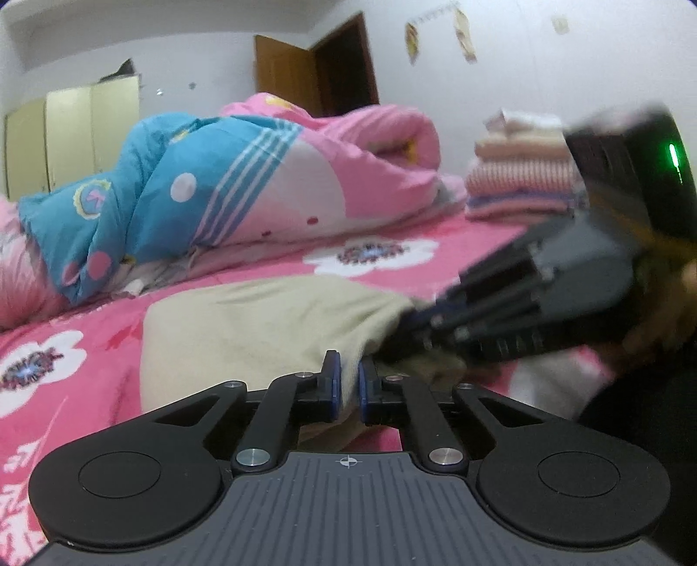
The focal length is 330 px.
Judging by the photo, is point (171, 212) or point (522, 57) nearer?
point (171, 212)

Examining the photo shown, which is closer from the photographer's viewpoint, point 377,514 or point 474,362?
point 377,514

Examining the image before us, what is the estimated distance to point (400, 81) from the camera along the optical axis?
189.4 cm

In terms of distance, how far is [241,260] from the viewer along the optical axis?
0.62m

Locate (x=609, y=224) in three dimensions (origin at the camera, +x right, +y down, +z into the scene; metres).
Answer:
(0.132, -0.031, 0.125)

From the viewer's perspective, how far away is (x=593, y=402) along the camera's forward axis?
12.8 cm

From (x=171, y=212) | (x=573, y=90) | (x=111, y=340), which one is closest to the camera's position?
(x=111, y=340)

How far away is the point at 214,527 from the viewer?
0.124ft

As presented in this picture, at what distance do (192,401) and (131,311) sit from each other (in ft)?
1.64

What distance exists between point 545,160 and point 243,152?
598mm

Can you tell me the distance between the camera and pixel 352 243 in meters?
0.66

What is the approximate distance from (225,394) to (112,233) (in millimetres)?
618

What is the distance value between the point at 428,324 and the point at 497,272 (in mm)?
51

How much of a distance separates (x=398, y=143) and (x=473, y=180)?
20.3 cm

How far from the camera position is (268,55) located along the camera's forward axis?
209.1 cm

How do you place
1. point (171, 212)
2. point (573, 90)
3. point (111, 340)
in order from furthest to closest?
point (573, 90) > point (171, 212) > point (111, 340)

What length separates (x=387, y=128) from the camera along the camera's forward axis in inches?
27.70

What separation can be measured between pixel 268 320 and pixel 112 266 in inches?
20.91

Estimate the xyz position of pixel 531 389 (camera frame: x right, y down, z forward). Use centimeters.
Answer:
(11.2, 6.4, 17.3)

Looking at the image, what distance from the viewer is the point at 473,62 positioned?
1435 millimetres

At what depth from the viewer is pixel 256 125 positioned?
577 millimetres

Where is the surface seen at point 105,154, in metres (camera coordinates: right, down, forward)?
(-1.537, -0.830, 1.501)

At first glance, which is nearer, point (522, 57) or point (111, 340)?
point (111, 340)
